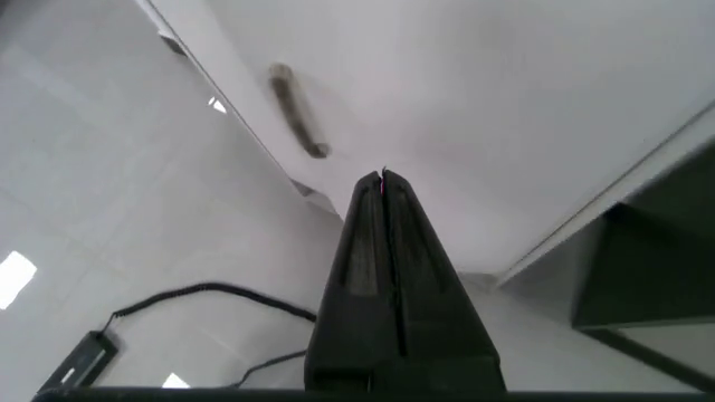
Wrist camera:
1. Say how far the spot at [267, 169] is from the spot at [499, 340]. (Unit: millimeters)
737
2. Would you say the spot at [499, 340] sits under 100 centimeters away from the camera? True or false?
true
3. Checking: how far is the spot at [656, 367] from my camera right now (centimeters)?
80
